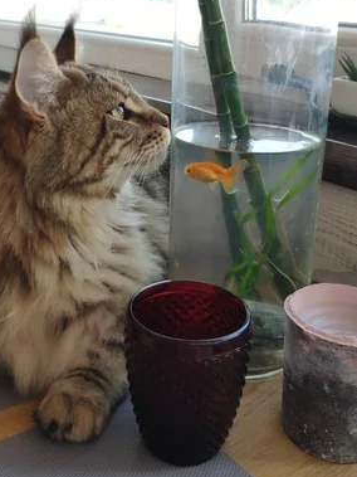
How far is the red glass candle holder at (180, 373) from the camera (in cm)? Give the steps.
Opposite edges: (184, 280), (184, 466)
Actual size ~ 18.2 cm
Apparent size = 466 - 280 = 186 px
Focal length ~ 620 px
Depth = focal length * actual size / apparent size = 620 * 18.2 / 186 = 60.7 cm
